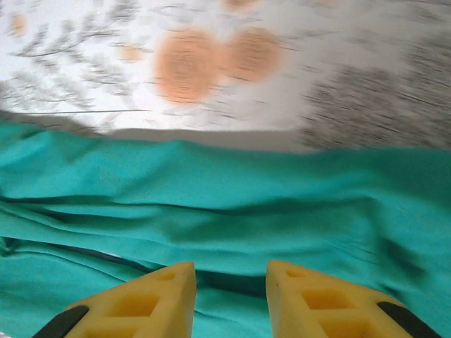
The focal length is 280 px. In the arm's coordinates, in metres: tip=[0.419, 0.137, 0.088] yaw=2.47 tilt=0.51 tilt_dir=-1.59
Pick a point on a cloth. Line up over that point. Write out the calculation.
Cloth: at (359, 216)
Spot straight below the gripper: (263, 231)
Offset right in the picture ≈ 0.047 m
Offset up in the picture ≈ 0.010 m
Picture right, in the arm's axes = (cos(yaw), sin(yaw)) = (cos(2.47), sin(2.47)) = (-0.783, 0.622)
Picture up, in the arm's axes = (-sin(yaw), cos(yaw)) = (-0.622, -0.783)
Move = offset right · picture right + offset up · picture up = 0.047 · (-0.783, 0.622) + 0.010 · (-0.622, -0.783) = (-0.043, 0.021) m
New position = tip + move = (0.419, 0.137) + (-0.043, 0.021) = (0.376, 0.158) m
Distance to move = √((-0.043)² + 0.021²) = 0.048 m
Lined up already (within 0.02 m)? 0.048 ≥ 0.02, so no
